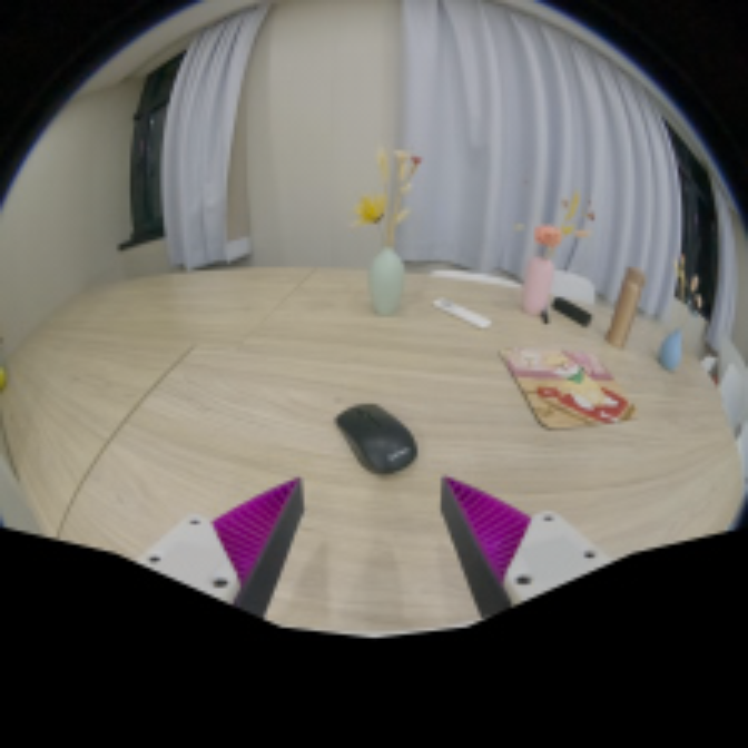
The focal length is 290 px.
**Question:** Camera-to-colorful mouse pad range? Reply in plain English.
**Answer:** I'd estimate 410 mm.

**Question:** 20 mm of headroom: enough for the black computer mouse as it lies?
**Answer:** No

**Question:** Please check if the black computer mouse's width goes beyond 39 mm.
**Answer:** Yes

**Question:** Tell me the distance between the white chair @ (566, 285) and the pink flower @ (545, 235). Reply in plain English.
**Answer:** Close to 791 mm.

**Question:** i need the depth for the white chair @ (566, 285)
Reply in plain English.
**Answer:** The camera is 1098 mm from the white chair @ (566, 285).

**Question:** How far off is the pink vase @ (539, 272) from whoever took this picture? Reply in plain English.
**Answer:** 582 mm.

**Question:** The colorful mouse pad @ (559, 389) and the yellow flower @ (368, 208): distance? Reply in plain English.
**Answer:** Roughly 450 mm in a straight line.

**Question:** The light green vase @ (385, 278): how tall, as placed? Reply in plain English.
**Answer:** It stands 129 mm high.

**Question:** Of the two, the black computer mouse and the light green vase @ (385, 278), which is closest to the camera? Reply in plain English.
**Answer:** I'd say the black computer mouse.

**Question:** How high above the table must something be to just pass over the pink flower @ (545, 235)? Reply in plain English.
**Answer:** It reaches 229 mm.

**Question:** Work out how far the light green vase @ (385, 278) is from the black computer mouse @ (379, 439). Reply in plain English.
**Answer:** Just about 345 mm.

